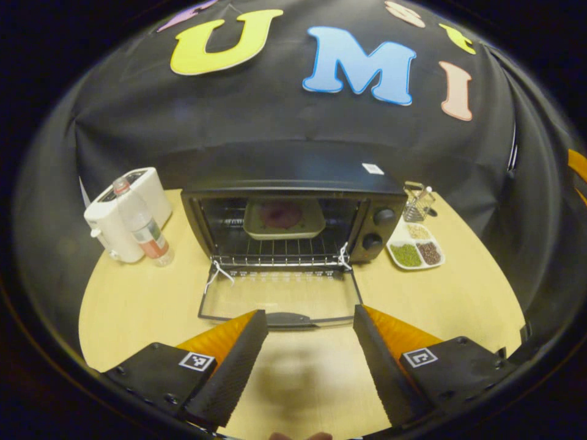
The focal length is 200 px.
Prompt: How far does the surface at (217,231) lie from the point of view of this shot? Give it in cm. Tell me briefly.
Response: 36.7 cm.

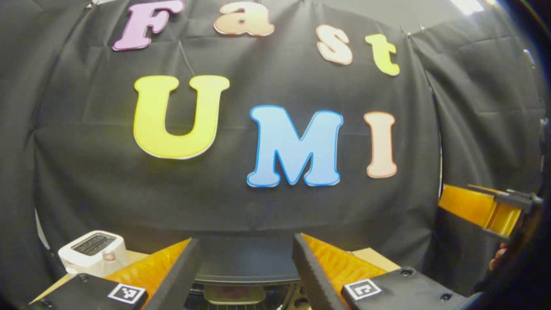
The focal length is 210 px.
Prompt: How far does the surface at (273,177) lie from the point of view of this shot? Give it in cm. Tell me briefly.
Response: 74.0 cm.

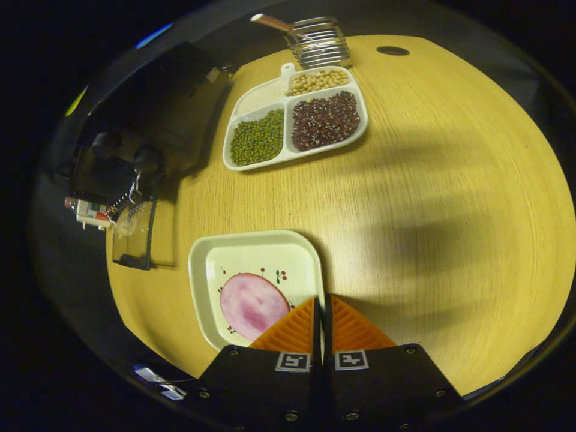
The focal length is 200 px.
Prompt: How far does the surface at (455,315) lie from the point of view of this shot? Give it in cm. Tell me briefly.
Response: 8.2 cm.

